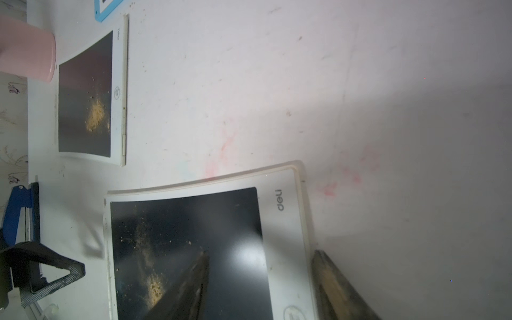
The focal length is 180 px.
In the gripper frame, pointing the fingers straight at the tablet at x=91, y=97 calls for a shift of 20.9 centimetres to the left and 5.3 centimetres up.
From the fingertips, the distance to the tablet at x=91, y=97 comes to 27.4 centimetres.
